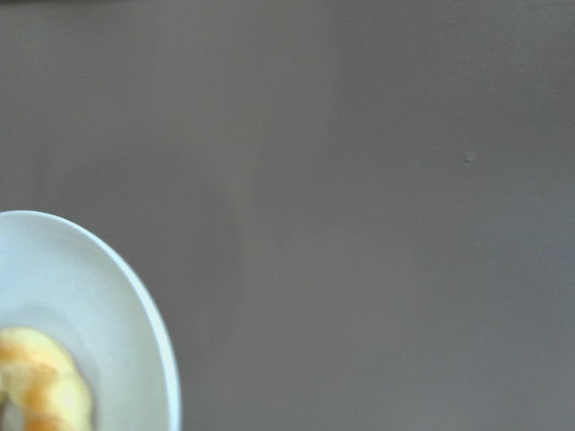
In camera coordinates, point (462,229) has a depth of 26.8 centimeters.
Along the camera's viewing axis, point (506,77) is 26.4 centimeters out.
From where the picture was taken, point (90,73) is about 37.2 centimeters away.
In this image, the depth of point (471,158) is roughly 26.8 centimeters.
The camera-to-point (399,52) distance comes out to 28.6 centimeters.
